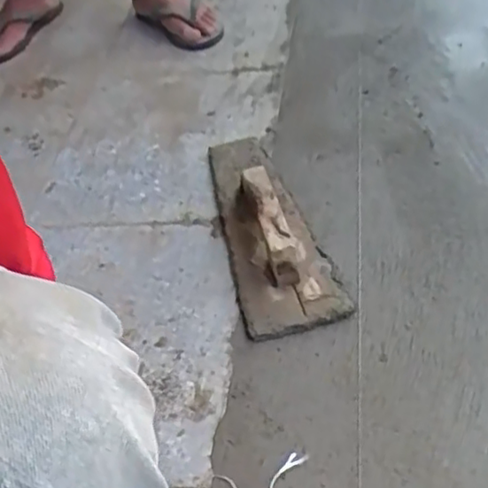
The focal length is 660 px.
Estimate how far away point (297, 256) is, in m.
0.822
